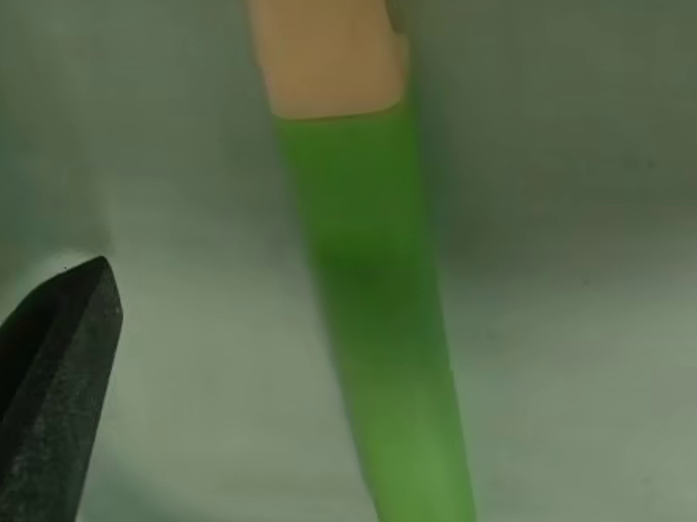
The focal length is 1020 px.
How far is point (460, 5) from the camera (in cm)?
11.1
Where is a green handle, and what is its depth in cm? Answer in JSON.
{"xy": [353, 155], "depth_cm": 10.8}
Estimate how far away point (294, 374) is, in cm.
14.6
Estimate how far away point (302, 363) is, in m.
0.14
